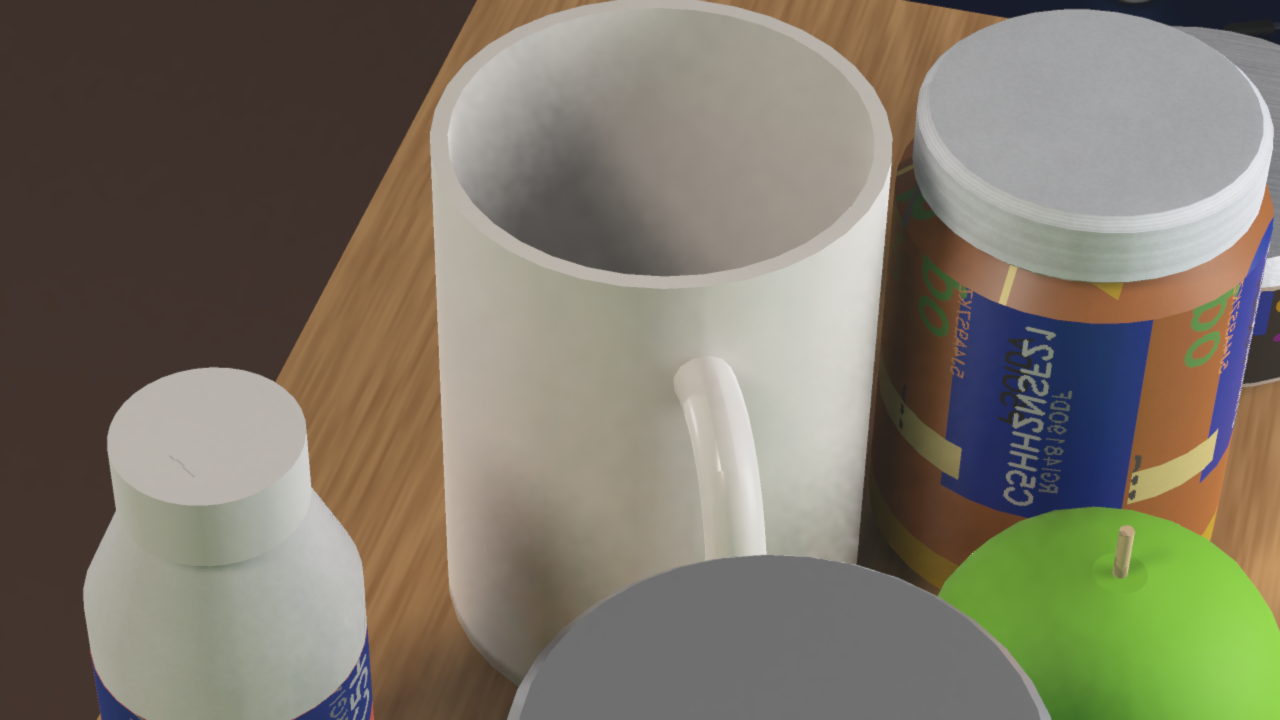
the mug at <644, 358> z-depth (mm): 511
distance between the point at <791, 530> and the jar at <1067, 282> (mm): 65
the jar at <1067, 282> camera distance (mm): 534
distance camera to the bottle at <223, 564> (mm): 471
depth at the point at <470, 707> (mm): 575
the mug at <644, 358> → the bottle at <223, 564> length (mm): 81
